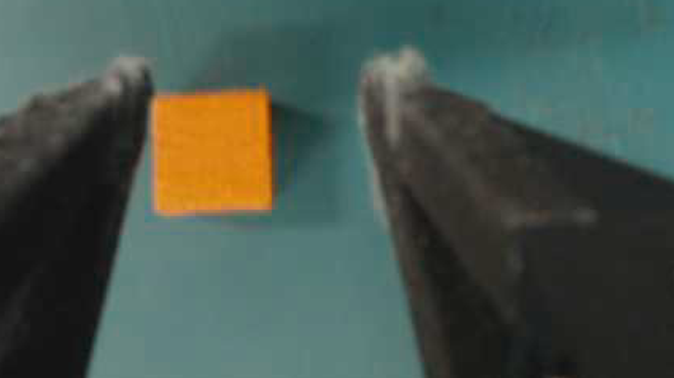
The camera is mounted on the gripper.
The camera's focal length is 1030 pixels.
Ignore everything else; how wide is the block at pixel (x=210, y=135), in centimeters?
2.5 cm
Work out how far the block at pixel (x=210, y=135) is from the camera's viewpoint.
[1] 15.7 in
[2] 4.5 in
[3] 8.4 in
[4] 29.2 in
[3]
